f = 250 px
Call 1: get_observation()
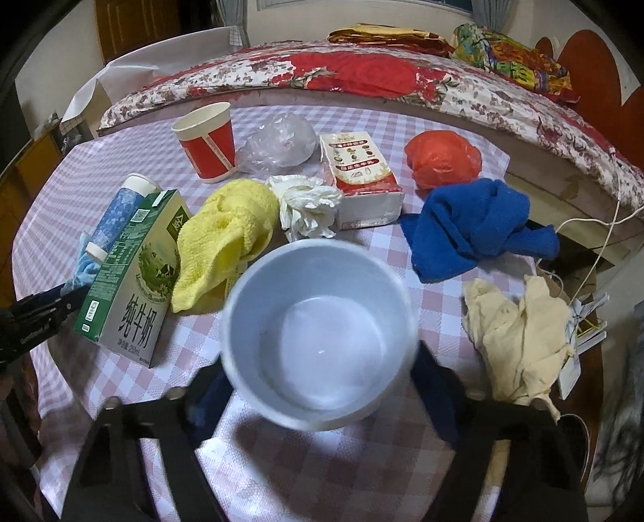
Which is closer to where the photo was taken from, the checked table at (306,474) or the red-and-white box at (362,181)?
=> The checked table
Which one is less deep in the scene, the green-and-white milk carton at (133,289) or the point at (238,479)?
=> The point at (238,479)
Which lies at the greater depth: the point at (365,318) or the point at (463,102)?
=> The point at (463,102)
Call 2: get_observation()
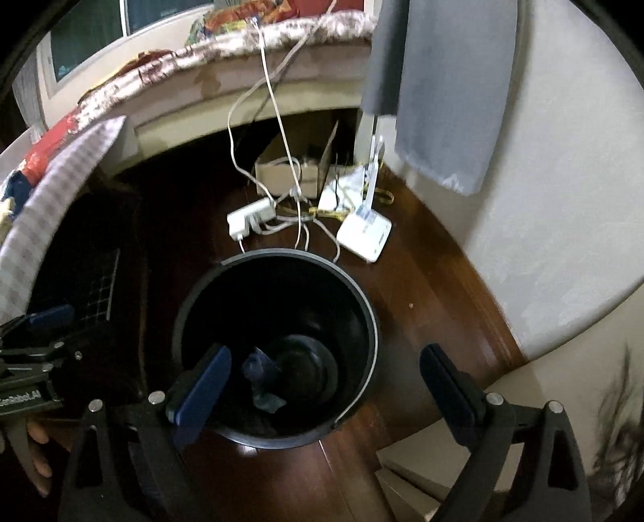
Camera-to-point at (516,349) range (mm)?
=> 407mm
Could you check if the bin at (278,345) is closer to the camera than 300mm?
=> No
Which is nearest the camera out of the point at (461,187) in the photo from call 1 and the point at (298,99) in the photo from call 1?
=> The point at (461,187) in the photo from call 1
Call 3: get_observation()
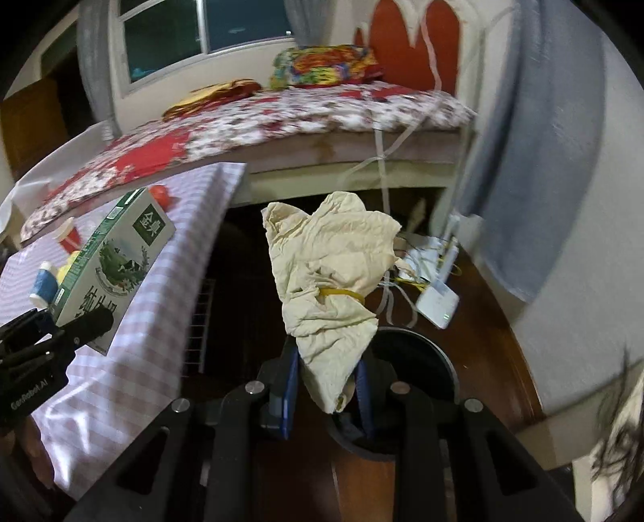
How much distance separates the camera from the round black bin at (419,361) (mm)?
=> 452mm
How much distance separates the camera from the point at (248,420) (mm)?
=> 61mm
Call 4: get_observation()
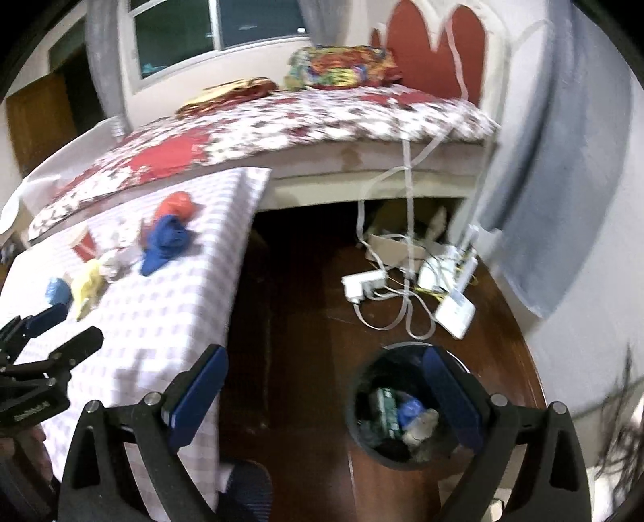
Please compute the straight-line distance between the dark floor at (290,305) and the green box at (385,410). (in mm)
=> 432mm
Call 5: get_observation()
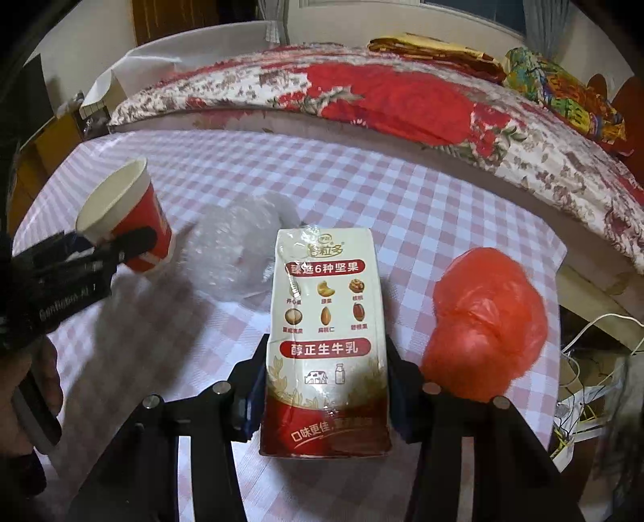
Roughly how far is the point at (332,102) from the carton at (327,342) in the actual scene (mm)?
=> 324mm
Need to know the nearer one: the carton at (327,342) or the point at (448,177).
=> The carton at (327,342)
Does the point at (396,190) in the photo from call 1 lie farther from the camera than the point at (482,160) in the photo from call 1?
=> No
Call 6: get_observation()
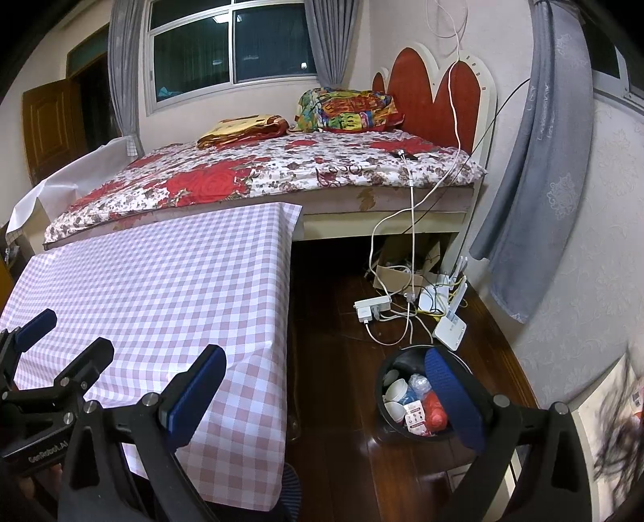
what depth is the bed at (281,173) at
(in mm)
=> 671mm
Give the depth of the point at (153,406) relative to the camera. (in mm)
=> 61mm
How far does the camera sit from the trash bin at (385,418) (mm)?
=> 413mm
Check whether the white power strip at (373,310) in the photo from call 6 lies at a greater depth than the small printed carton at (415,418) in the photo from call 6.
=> Yes
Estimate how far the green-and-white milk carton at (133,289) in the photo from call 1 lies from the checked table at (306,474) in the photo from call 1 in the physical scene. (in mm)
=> 150mm
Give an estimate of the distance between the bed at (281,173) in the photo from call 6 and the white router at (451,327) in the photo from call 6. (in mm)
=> 778mm
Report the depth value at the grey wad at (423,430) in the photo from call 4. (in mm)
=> 454mm
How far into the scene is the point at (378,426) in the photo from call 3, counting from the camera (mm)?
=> 63mm
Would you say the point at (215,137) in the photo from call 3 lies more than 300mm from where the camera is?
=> Yes
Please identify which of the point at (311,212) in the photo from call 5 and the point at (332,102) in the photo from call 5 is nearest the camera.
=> The point at (311,212) in the photo from call 5
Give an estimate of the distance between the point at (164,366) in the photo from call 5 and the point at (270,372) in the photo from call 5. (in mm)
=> 108mm
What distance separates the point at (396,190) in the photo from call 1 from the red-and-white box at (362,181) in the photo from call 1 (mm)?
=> 28mm
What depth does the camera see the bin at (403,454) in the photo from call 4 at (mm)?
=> 440mm
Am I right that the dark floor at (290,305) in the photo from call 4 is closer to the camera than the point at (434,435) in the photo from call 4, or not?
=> No
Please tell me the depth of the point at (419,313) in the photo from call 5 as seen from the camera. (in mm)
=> 159mm
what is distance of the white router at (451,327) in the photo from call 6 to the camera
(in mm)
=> 810mm
